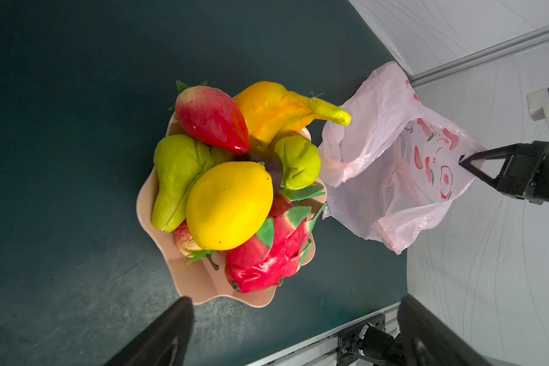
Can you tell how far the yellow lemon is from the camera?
Around 17.7 cm
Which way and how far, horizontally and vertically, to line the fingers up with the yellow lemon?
Left 5.3 cm; up 0.2 cm
